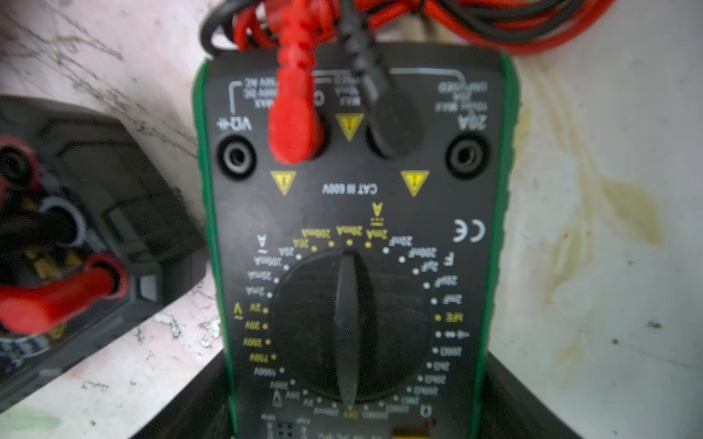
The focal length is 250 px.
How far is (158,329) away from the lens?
0.348 ft

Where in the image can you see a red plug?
[296, 130]

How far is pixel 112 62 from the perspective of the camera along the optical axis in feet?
0.27

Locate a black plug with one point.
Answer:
(391, 125)

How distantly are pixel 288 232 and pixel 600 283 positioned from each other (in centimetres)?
11.0

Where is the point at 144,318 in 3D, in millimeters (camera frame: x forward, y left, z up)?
(75, 62, -29)

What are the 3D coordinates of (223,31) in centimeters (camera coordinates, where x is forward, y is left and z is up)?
(7.1, 3.6, 5.0)

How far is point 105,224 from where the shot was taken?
2.54 inches

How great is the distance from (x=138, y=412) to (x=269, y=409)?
0.314ft

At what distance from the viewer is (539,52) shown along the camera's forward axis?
2.90 inches

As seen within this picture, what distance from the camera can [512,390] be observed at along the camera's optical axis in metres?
0.07

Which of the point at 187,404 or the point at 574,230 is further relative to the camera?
the point at 574,230

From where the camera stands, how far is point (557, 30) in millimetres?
71

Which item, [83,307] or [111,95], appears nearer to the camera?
[83,307]

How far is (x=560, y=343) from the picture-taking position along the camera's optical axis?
0.09 meters

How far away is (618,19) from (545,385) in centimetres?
12.0

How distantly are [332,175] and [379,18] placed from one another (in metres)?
0.05

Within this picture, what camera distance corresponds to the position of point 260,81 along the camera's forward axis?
0.191ft
